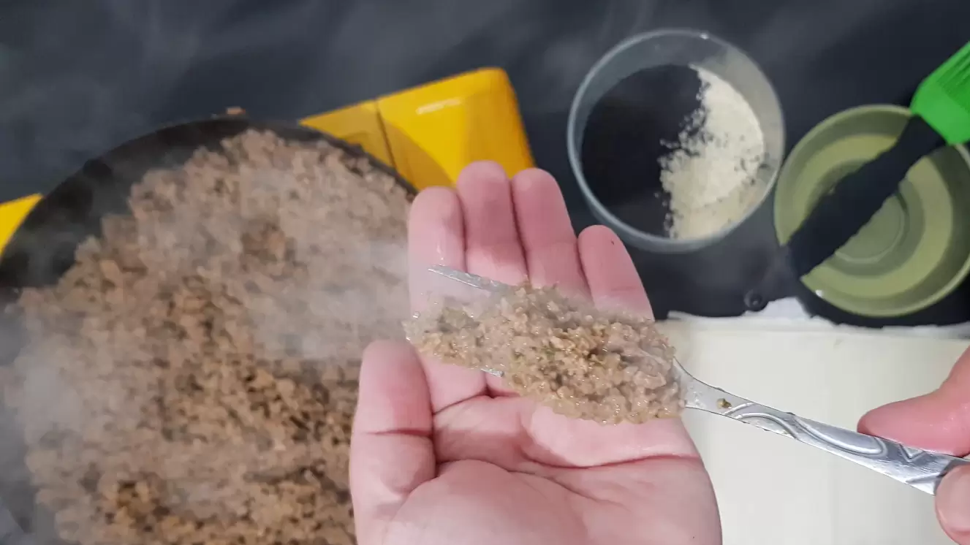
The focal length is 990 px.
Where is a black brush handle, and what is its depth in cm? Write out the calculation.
Location: (845, 210)
Endpoints: (746, 305), (931, 128)
Span in the image = sqrt((931 - 746)^2 + (305 - 128)^2) = 256 px
Real span ≈ 12.5 cm
Depth = focal length * real span / span in the image = 990 * 12.5 / 256 = 48.3 cm
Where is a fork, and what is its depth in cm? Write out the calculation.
Location: (783, 420)
Endpoints: (428, 270), (938, 481)
Span in the image = sqrt((938 - 428)^2 + (481 - 270)^2) = 552 px
Real span ≈ 19.3 cm
Depth = focal length * real span / span in the image = 990 * 19.3 / 552 = 34.6 cm
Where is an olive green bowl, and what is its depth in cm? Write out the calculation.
Location: (902, 225)
Endpoints: (808, 134), (953, 290)
Span in the image = sqrt((953 - 808)^2 + (290 - 134)^2) = 213 px
Real span ≈ 10.8 cm
Depth = focal length * real span / span in the image = 990 * 10.8 / 213 = 50.2 cm
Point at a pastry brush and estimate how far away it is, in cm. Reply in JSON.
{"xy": [921, 137], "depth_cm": 47.7}
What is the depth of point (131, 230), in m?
0.437
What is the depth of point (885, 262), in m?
0.504
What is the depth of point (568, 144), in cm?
49.6
